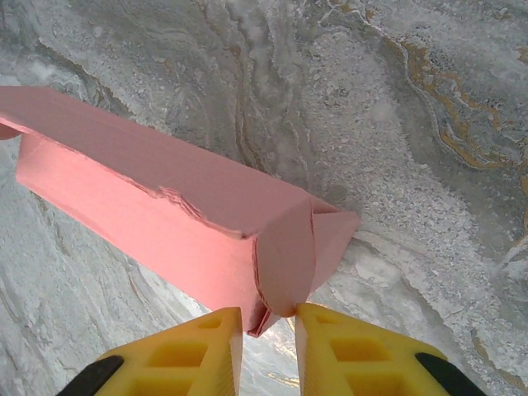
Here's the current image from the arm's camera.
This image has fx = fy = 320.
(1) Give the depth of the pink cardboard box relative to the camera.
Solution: 3.0 inches
